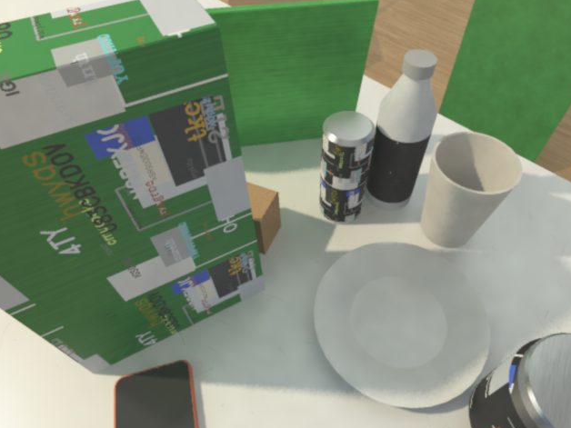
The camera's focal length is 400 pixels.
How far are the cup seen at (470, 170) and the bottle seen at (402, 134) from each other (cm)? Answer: 10.6 cm.
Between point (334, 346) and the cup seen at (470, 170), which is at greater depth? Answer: The cup seen at (470, 170).
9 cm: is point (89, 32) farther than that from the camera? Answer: Yes.
